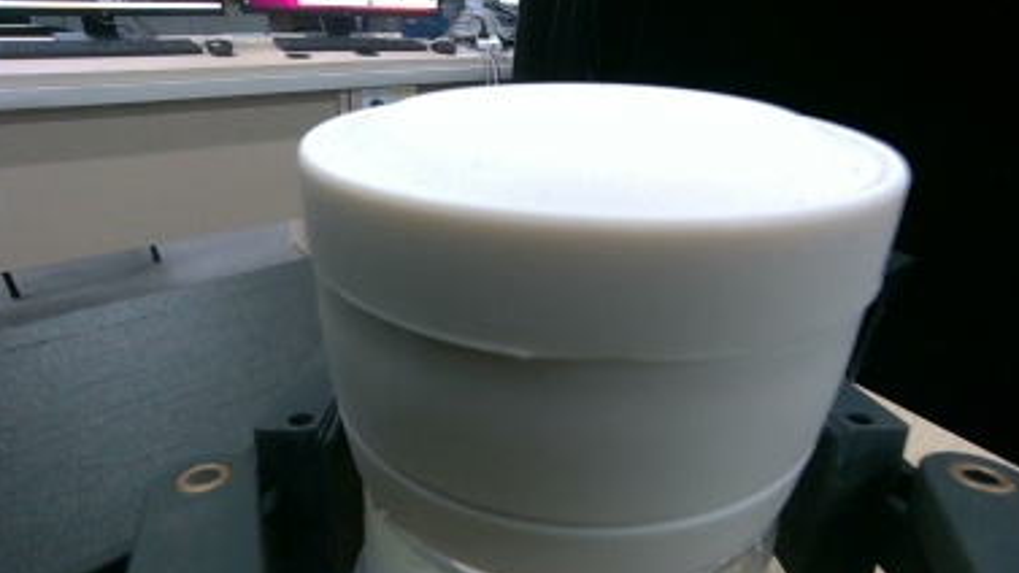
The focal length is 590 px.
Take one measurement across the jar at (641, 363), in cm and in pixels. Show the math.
Physical span ≈ 5.2 cm
Endpoints: (331, 363), (844, 363)
Span in pixels = 844 - 331 = 513 px
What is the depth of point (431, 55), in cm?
172.8
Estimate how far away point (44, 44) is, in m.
1.363
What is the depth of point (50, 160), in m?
1.264
